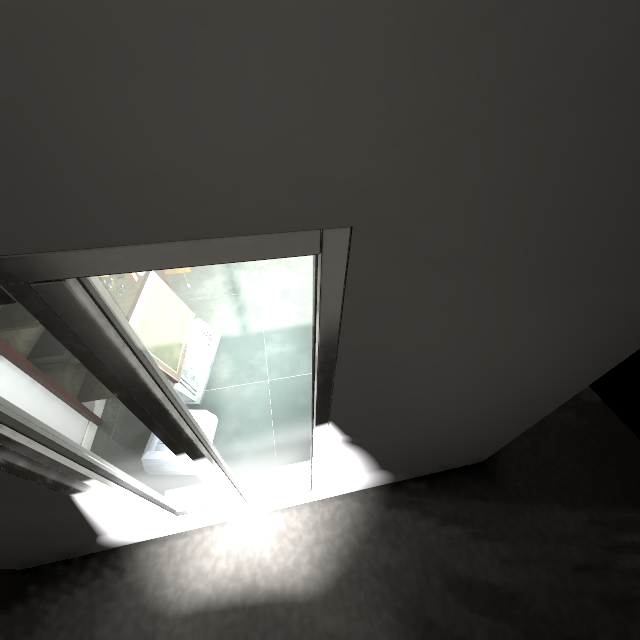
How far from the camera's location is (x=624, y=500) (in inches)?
78.11

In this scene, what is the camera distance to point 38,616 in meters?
1.535

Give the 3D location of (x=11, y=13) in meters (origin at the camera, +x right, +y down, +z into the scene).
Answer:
(-0.265, -0.263, 0.245)

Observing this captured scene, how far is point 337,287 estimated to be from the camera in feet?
1.818

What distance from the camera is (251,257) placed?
1.532 feet

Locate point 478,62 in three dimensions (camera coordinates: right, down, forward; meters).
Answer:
(0.187, -0.305, 0.338)

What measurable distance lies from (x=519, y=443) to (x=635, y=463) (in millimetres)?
831

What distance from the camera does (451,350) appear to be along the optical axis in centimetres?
82.4

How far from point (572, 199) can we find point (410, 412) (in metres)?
0.835

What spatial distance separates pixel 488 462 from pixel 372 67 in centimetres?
255.1

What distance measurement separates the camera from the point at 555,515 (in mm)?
1913

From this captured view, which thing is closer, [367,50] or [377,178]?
[367,50]

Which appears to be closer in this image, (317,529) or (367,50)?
(367,50)

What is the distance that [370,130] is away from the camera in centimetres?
36.7

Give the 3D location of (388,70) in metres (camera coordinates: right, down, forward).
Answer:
(0.078, -0.285, 0.326)

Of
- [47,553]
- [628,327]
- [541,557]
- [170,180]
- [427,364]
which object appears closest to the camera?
[170,180]

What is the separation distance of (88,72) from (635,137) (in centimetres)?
74.6

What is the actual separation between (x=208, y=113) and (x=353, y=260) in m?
0.295

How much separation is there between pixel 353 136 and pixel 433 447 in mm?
1614

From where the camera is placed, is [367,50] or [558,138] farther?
[558,138]

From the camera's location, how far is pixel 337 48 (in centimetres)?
30.4

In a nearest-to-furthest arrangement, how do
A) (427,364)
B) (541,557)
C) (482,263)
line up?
1. (482,263)
2. (427,364)
3. (541,557)

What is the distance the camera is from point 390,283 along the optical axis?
57.6cm
